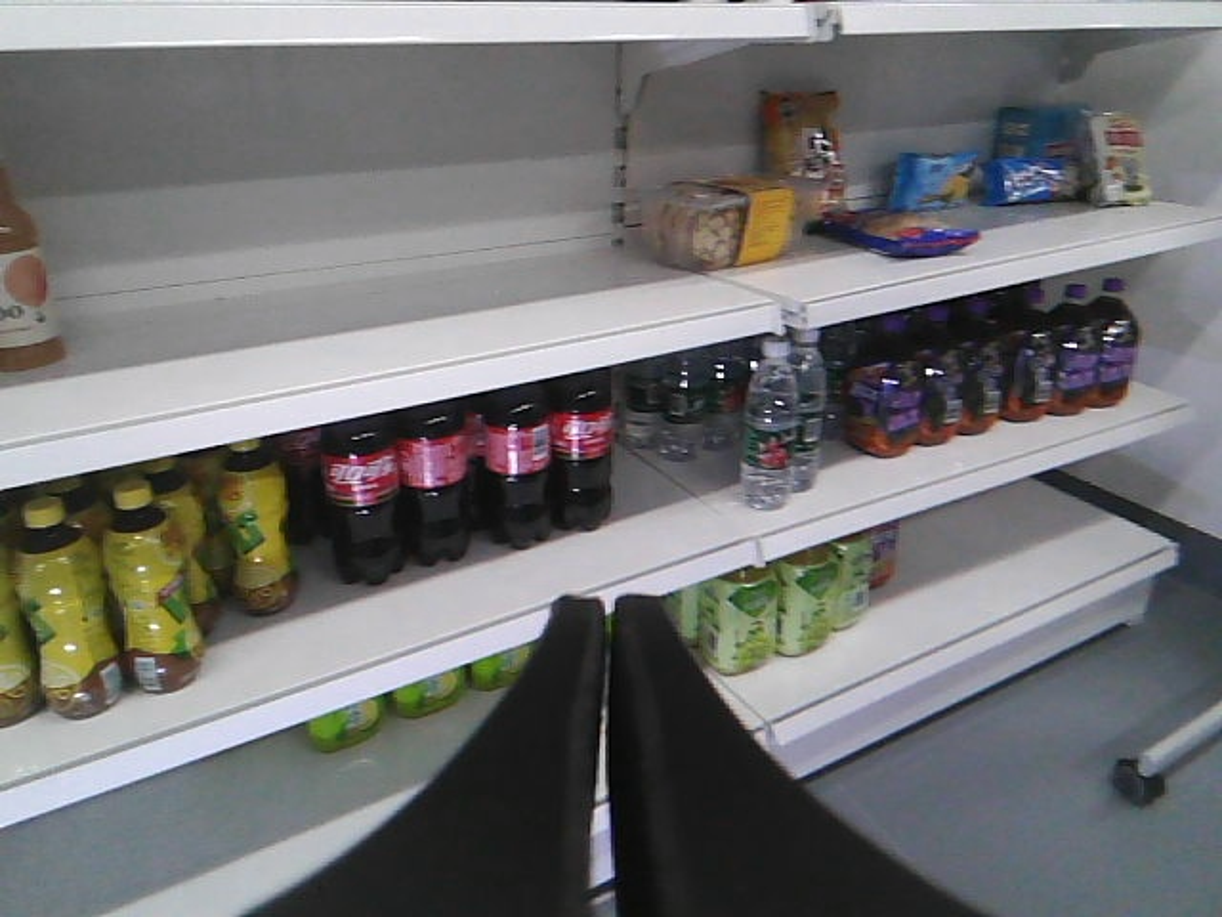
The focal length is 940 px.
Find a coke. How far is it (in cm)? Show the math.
Pixel: (358, 447)
Edges: (328, 504), (397, 497)
Size in pixels = sqrt((397 - 328)^2 + (504 - 497)^2) = 69 px
Real size: about 7.1 cm
Distance = focal length * real size / size in pixels = 940 * 7.1 / 69 = 96.7 cm
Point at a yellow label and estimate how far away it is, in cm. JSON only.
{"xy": [142, 558], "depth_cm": 83.2}
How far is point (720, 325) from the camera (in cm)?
100.6
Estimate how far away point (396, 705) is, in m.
1.212
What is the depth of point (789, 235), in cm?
120.8
